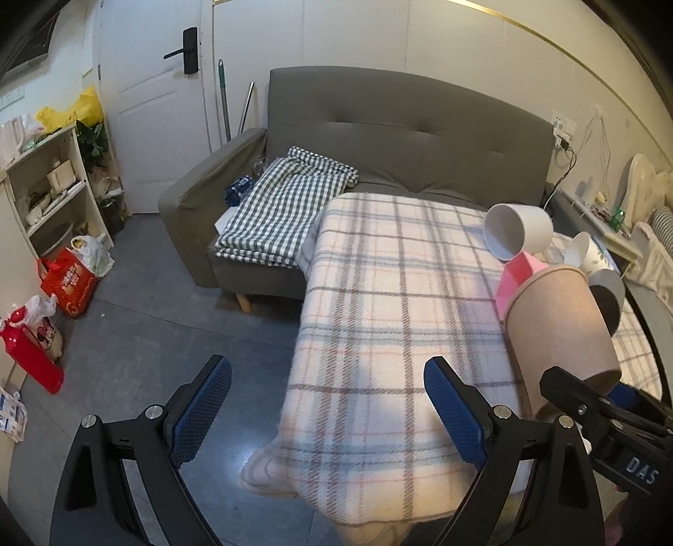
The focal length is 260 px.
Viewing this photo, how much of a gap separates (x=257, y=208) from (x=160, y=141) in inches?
37.80

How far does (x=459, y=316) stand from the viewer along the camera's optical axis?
0.690 feet

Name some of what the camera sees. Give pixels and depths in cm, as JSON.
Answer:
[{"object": "plaid blanket", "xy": [379, 303], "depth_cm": 21.9}, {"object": "folded green-checked cloth", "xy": [282, 206], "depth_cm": 67.6}]

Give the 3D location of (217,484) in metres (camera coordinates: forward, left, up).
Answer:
(0.479, 0.280, -0.507)

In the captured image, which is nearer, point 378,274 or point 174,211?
point 378,274

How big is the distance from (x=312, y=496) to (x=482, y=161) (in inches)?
41.65

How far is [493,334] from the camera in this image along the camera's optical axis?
0.195 metres

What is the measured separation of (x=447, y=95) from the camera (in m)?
0.647

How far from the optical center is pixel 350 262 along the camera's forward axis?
0.837 ft

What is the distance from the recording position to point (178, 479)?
43 millimetres

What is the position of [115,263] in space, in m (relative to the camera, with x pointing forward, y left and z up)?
(1.048, 1.140, 0.131)

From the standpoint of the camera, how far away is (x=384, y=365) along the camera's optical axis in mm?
177

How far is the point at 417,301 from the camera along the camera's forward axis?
0.728 ft

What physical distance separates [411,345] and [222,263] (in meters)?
0.568

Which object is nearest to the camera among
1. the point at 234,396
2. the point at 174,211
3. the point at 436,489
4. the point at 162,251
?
the point at 436,489

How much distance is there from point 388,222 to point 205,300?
78.6 centimetres

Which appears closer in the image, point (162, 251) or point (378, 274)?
point (378, 274)

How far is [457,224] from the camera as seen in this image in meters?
0.328
